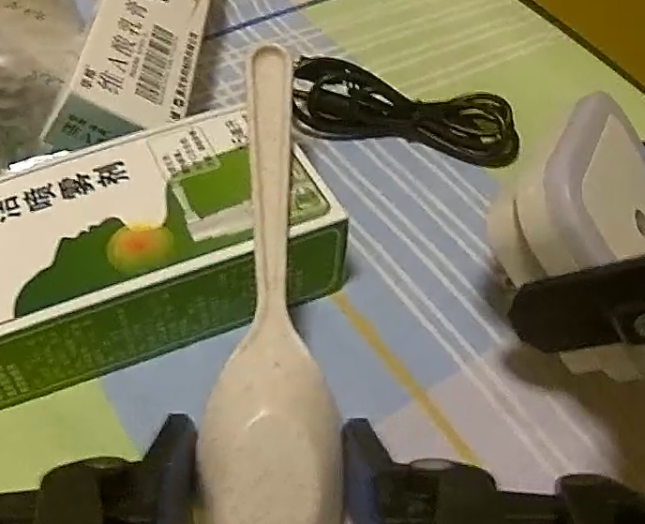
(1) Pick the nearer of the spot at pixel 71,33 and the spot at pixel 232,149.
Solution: spot at pixel 232,149
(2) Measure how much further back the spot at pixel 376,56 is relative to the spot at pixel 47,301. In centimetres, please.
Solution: 12.0
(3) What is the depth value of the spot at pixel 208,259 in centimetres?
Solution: 17.1
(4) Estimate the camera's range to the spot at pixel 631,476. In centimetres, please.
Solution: 17.3
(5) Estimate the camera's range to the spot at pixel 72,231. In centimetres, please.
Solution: 17.2
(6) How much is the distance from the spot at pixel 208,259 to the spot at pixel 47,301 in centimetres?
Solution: 4.1
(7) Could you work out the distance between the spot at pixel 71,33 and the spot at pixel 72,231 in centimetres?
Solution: 10.4
